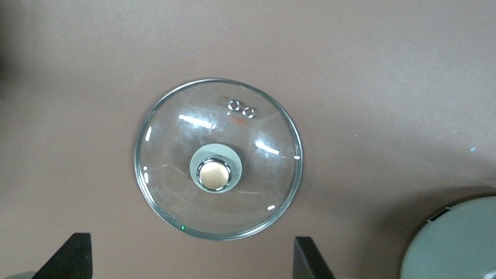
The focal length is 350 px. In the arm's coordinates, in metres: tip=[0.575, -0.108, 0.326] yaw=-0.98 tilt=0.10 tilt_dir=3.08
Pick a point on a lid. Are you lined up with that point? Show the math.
Lid: pixel (218, 151)
Where the gripper would land: (221, 129)
Gap right in the image ≈ -0.004 m
Gap up in the image ≈ -0.025 m
Image right, in the arm's axes = (cos(yaw), sin(yaw)) = (cos(-0.98), sin(-0.98)) = (0.557, -0.830)
Image up, in the arm's axes = (-sin(yaw), cos(yaw)) = (0.830, 0.557)
Move = gap right × image right + gap up × image up = -0.004 × (0.557, -0.830) + (-0.025) × (0.830, 0.557) = (-0.023, -0.011) m
Target = tip + move = (0.575, -0.108) + (-0.023, -0.011) = (0.552, -0.119) m
Distance to move = √((-0.023)² + (-0.011)²) = 0.025 m
Lined up (within 0.02 m)? 0.025 ≥ 0.02, so no
